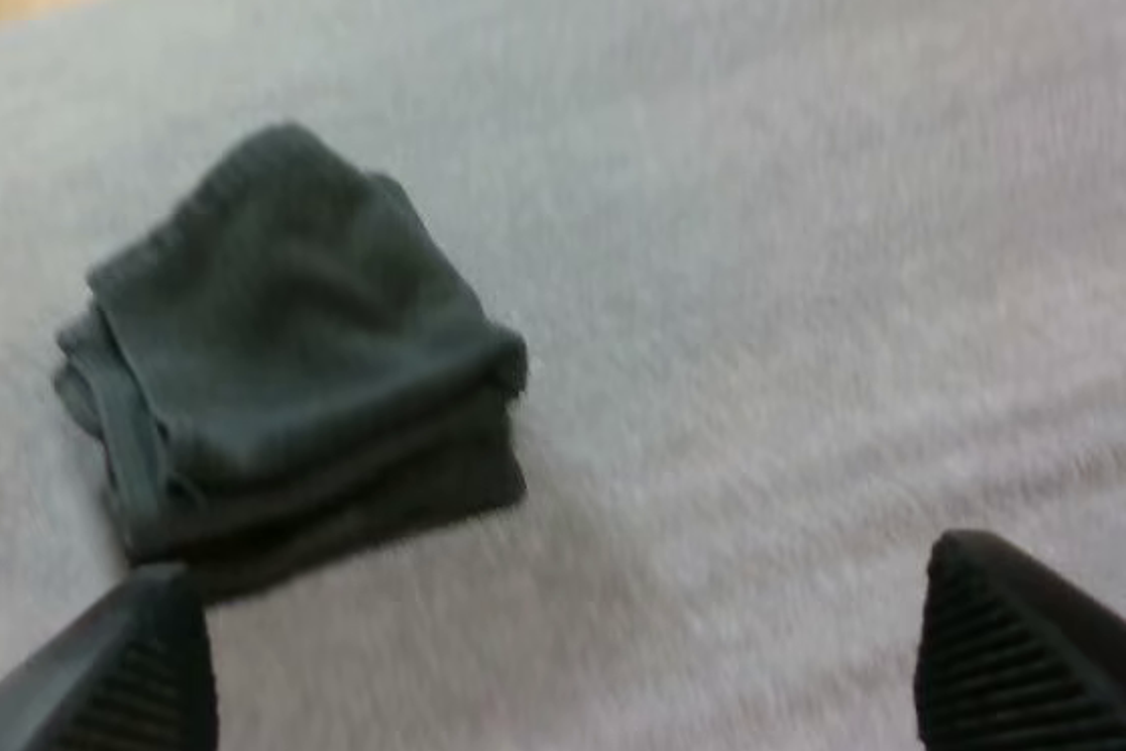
[request] The cloth at (293, 382) width in mm?
[reply] 144
